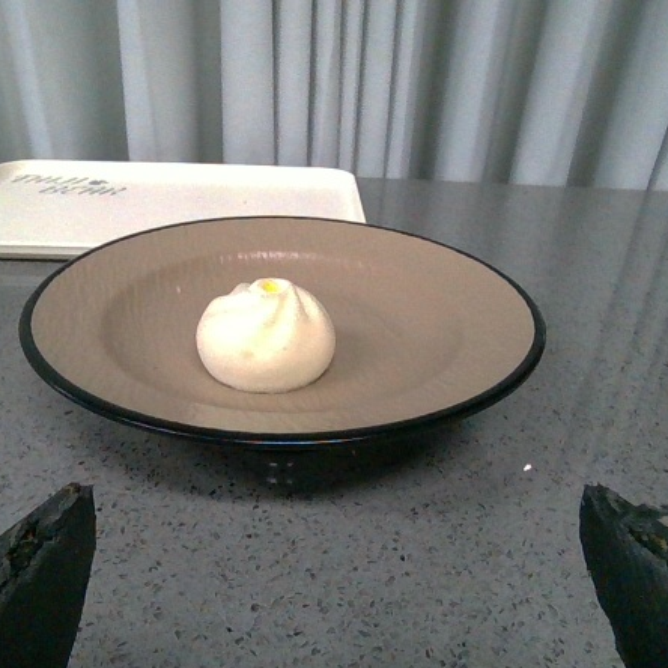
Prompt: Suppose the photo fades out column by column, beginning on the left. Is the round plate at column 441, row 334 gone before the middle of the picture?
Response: no

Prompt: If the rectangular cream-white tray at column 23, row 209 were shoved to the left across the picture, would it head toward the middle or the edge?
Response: the edge

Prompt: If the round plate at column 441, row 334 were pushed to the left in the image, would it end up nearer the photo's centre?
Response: yes

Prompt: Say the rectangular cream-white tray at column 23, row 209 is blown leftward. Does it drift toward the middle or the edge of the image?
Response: the edge

